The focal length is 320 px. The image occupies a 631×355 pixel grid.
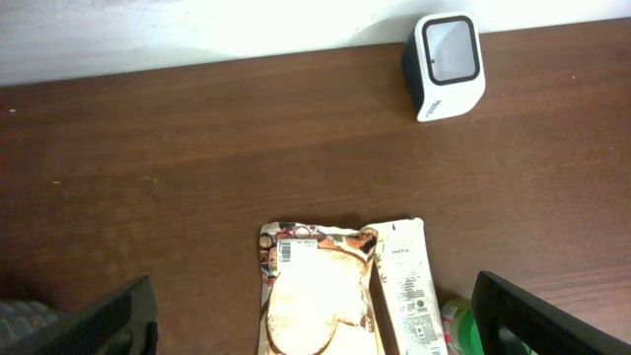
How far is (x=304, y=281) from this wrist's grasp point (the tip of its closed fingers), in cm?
30.6

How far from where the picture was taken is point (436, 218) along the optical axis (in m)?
0.44

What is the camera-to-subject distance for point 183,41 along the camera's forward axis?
1.426 feet

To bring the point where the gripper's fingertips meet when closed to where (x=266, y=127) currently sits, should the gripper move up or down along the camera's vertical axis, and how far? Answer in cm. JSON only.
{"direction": "up", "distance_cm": 10.6}

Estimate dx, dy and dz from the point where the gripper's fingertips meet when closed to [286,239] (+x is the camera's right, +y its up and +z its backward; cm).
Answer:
(-3.8, -4.3, -30.7)

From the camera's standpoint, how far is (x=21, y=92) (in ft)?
1.48

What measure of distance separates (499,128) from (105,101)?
581 mm

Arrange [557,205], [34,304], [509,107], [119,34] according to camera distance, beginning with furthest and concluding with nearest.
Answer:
[509,107] → [557,205] → [119,34] → [34,304]

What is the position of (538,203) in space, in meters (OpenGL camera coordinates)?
(0.317, -0.036, -0.454)

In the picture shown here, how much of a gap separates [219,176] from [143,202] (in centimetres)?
10.3

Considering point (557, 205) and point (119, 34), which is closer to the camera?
point (119, 34)

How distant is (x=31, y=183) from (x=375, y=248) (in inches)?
18.00

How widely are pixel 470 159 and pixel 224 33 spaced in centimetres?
39.1

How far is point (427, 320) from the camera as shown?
0.37 meters

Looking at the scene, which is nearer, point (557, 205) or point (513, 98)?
point (557, 205)

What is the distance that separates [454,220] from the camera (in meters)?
0.44

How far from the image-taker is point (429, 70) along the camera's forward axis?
41.8 cm

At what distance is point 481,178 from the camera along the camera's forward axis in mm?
459

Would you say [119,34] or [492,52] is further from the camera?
[492,52]

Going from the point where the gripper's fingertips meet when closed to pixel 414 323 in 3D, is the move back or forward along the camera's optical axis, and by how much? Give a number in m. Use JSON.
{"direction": "forward", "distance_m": 0.274}

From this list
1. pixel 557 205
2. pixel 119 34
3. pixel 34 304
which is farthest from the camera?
pixel 557 205

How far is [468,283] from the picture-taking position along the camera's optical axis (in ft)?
1.37

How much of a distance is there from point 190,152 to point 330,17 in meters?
0.27

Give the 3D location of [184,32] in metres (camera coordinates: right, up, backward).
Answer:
(-0.174, 0.192, -0.417)

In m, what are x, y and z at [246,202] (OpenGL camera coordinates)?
(-0.095, -0.033, -0.429)

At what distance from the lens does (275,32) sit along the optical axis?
447 mm

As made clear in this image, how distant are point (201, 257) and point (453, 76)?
0.40 m
